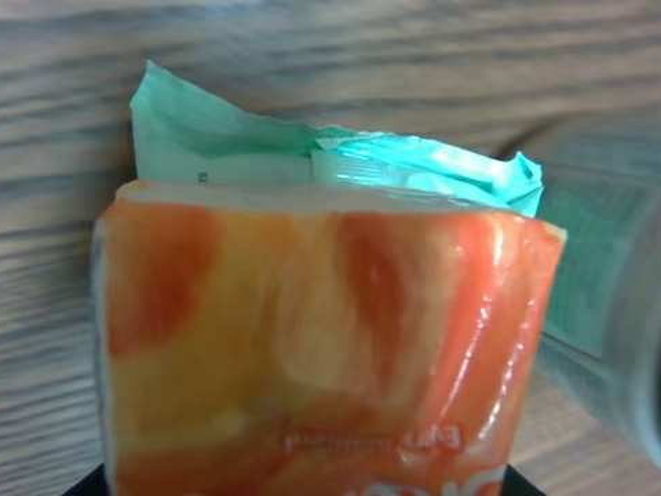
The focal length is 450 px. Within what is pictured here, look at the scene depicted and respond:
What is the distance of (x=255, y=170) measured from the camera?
0.307ft

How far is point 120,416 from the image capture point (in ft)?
0.17

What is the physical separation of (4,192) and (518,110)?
0.12 m

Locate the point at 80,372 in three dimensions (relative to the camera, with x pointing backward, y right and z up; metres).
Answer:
(-0.107, -0.063, -0.031)

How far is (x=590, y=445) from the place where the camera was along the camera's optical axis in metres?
0.17

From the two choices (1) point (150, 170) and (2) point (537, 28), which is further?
(2) point (537, 28)

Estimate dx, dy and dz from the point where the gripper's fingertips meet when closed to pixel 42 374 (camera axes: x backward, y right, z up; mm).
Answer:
(-10, -63, 3)

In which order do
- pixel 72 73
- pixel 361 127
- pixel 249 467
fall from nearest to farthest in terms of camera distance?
pixel 249 467, pixel 72 73, pixel 361 127

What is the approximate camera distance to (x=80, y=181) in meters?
0.10

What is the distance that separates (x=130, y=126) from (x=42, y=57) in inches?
0.82

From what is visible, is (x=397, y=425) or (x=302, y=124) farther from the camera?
(x=302, y=124)

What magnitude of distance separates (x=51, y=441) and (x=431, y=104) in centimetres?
13.0

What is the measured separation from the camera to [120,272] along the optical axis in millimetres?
51

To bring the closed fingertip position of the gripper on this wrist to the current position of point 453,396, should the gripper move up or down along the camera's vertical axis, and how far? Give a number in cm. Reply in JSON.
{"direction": "up", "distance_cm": 1.6}

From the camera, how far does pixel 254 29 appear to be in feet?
0.31

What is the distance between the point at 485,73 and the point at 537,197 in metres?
0.03

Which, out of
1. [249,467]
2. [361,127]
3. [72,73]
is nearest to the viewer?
[249,467]

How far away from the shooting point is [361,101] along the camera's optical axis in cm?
10.7

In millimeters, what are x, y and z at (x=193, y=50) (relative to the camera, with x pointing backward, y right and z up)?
(-94, -29, 42)

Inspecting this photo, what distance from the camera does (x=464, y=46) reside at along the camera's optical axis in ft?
0.36

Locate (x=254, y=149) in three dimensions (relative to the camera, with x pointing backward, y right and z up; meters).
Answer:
(-0.097, -0.017, 0.021)

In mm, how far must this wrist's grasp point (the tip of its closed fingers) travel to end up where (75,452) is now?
66

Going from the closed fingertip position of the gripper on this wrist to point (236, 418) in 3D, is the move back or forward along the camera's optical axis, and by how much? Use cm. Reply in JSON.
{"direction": "back", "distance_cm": 4.1}

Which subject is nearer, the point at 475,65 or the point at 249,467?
the point at 249,467

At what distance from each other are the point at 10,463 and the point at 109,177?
3.19 inches

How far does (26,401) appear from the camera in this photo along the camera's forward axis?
0.10m
